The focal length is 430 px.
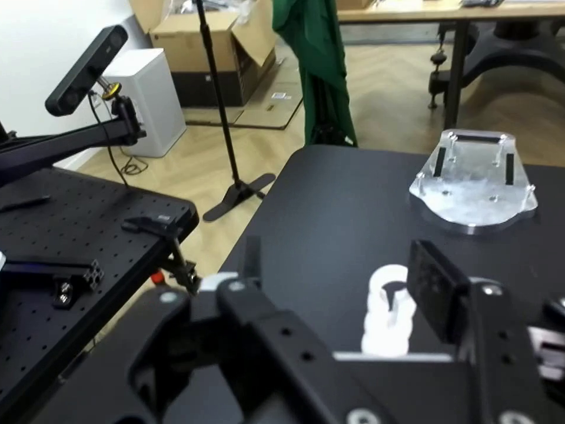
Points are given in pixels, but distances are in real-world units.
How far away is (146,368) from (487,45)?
2699 mm

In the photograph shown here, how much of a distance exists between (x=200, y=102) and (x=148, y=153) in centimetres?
54.7

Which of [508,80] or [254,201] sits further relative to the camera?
[508,80]

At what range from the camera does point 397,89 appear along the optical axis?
8.919 feet

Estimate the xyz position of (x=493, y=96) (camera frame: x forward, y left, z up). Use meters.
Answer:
(2.467, -1.164, 0.641)

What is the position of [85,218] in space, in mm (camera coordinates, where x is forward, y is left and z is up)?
(669, 313, -10)

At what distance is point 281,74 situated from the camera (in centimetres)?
303.2

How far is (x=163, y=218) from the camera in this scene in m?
0.621

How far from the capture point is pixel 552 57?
2.186m

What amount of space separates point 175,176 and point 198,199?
268 millimetres

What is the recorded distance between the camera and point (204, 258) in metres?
1.767

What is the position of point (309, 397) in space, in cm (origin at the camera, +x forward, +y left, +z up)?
(7.4, -0.5, -3.2)

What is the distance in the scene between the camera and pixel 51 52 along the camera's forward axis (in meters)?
2.135

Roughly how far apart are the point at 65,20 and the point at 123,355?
2580mm

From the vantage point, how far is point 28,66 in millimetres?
2021

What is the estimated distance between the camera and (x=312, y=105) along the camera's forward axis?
5.252ft

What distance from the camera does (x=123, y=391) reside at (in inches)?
3.20

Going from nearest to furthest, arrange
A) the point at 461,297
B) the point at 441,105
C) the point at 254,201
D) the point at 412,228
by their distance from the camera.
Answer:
the point at 461,297 < the point at 412,228 < the point at 254,201 < the point at 441,105

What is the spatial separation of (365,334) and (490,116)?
2111 millimetres

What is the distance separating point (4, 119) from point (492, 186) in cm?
206.4

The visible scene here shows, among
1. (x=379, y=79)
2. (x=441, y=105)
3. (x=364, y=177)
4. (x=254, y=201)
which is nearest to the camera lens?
(x=364, y=177)
